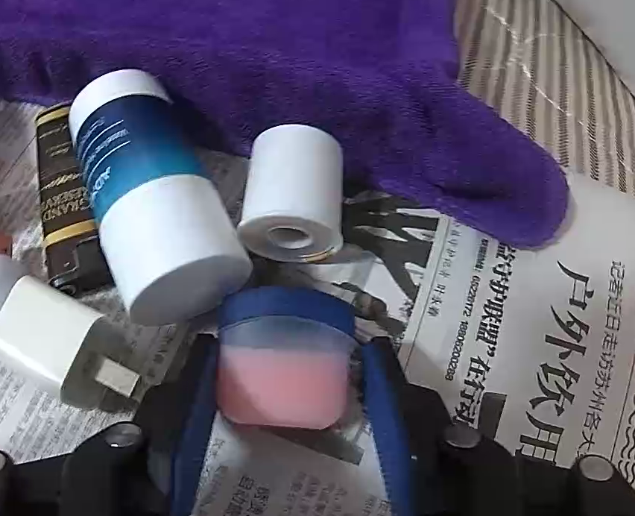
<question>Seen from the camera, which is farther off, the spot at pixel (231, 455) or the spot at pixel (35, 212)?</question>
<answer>the spot at pixel (35, 212)</answer>
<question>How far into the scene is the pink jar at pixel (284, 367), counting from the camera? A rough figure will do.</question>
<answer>103 millimetres</answer>
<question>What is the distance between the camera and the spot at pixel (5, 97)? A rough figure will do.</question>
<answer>161 millimetres</answer>
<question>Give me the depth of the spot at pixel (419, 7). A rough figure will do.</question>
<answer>156 millimetres</answer>
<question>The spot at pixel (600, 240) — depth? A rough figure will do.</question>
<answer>141 millimetres</answer>
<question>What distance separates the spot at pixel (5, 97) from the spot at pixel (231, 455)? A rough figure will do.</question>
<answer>177 millimetres</answer>
